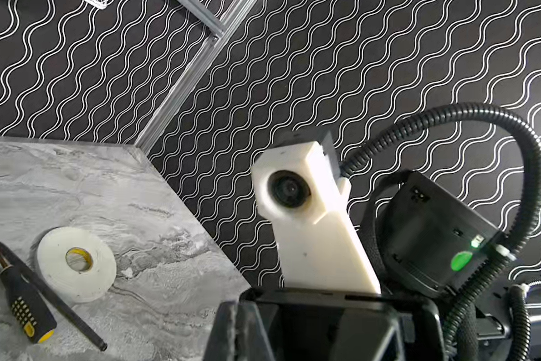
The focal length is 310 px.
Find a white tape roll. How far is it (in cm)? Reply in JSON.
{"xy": [79, 286], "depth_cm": 42.7}
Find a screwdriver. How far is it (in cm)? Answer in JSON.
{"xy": [31, 311], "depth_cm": 34.8}
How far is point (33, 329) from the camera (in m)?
0.34
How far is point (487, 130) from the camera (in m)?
0.58
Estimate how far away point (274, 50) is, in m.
0.79
